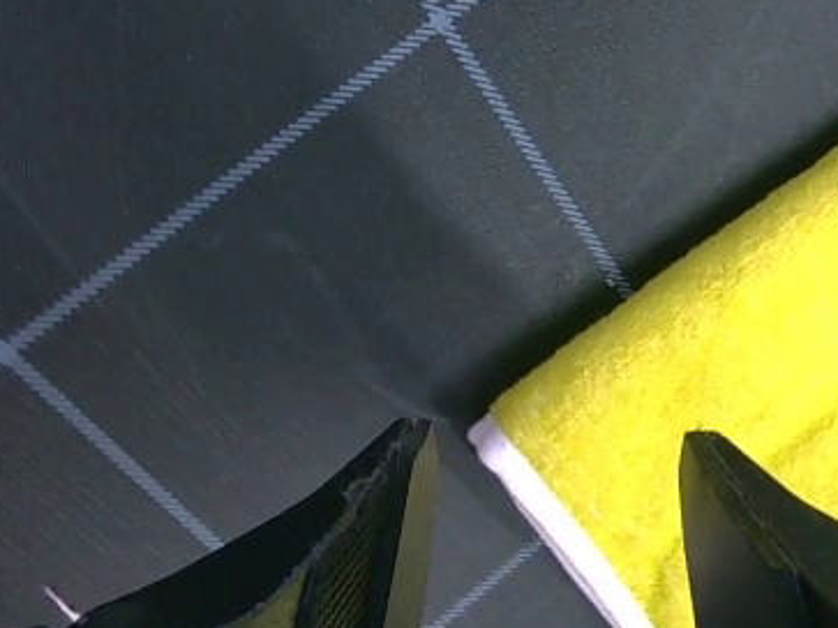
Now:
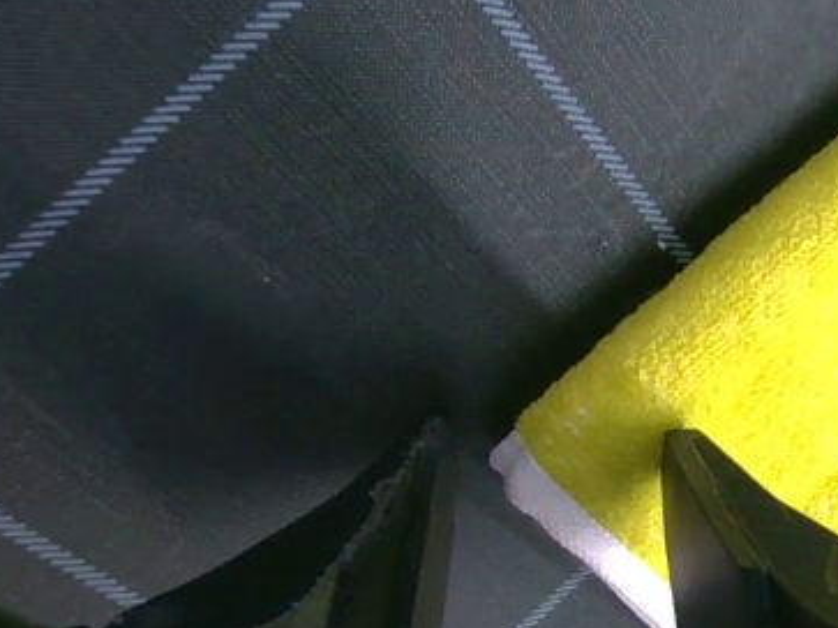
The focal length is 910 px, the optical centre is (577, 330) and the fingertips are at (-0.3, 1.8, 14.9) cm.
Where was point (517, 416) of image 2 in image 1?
[491, 401]
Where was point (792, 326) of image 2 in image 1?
[704, 348]
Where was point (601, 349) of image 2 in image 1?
[558, 354]
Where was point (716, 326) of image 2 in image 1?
[643, 341]
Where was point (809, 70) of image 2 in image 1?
[727, 161]
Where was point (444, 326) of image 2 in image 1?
[441, 327]
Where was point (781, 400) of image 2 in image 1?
[698, 410]
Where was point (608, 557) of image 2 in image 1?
[561, 529]
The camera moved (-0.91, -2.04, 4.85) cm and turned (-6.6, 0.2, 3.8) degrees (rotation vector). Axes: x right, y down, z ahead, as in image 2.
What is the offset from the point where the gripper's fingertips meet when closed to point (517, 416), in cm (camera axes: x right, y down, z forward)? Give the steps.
Same point in image 1: (491, 401)
Lens distortion: small
Without the rotation = (491, 401) rotated by (6.6, -0.2, -3.8) degrees = (489, 302)
Disparity in y = 302 − 416 = -114 px
Pixels from centre = 302 − 330 = -28 px
Depth = (focal length × move down − pixels from centre × move ahead) ÷ disparity = (910 × (-2.04) − (-28) × 4.85) ÷ (-114) = (-1856.4 − (-135.8)) ÷ (-114) = -1720.6 ÷ (-114) = 15.1 cm
Right of the camera = (x − centre x) × depth ÷ focal length = (517 − 577) × 15.1 ÷ 910 = -1.0 cm
Down from the camera = (y − centre y) × depth ÷ focal length = (416 − 330) × 15.1 ÷ 910 = 1.4 cm
From the fingertips = (right, down, depth) − fingertips = (-1.0, 1.4, 15.1) − (-0.3, 1.8, 14.9) = (-0.7, -0.4, 0.2) cm
Between the fingers? yes
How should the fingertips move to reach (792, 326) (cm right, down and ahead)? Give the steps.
Same point in image 1: (704, 348)
Lens distortion: small
Without the rotation = (704, 348) rotated by (6.6, -0.2, -3.8) degrees = (699, 235)
Disparity in x = 699 − 792 = -93 px
Pixels from centre = 699 − 577 = 122 px
Depth = (focal length × move right − pixels from centre × move ahead) ÷ disparity = (910 × (-0.91) − 122 × 4.85) ÷ (-93) = (-828.1 − 591.7) ÷ (-93) = -1419.8 ÷ (-93) = 15.3 cm
Right of the camera = (x − centre x) × depth ÷ focal length = (792 − 577) × 15.3 ÷ 910 = 3.6 cm
Down from the camera = (y − centre y) × depth ÷ focal length = (326 − 330) × 15.3 ÷ 910 = -0.1 cm
From the fingertips = (right, down, depth) − fingertips = (3.6, -0.1, 15.3) − (-0.3, 1.8, 14.9) = (3.9, -1.9, 0.4) cm
Between the fingers? no
